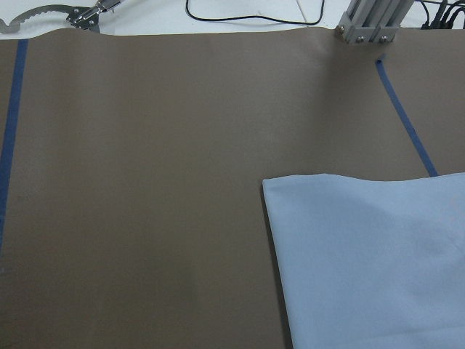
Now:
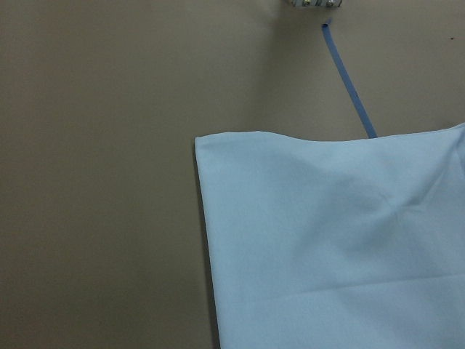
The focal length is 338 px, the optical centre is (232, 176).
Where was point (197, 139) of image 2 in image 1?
[265, 181]
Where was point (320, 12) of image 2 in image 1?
[372, 48]
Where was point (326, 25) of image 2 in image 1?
[380, 61]
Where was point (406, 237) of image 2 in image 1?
out of view
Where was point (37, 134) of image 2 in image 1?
[118, 179]
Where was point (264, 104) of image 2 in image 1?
[325, 144]
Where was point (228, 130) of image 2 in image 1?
[293, 171]
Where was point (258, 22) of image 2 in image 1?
[314, 60]
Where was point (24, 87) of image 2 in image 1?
[103, 132]
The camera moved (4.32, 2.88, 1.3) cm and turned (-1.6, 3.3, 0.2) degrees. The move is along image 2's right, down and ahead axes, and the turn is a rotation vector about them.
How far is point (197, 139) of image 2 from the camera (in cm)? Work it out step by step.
Same point in image 1: (265, 181)
Lens distortion: small
Without the rotation = (265, 181) rotated by (1.6, -3.3, -0.2) degrees = (245, 171)
Shift in x = 245 - 197 = 48 px
Pixels from centre = 245 - 232 = 13 px
Depth = (focal length * move right - pixels from centre * move ahead) / shift = (338 * 4.32 - 13 * 1.3) / 48 = (1460.16 - 16.9) / 48 = 1443.26 / 48 = 30.1 cm
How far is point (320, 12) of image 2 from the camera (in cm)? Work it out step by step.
Same point in image 1: (372, 48)
Lens distortion: small
Without the rotation = (372, 48) rotated by (1.6, -3.3, -0.2) degrees = (351, 40)
Shift in x = 351 - 320 = 31 px
Pixels from centre = 351 - 232 = 119 px
Depth = (focal length * move right - pixels from centre * move ahead) / shift = (338 * 4.32 - 119 * 1.3) / 31 = (1460.16 - 154.7) / 31 = 1305.46 / 31 = 42.1 cm
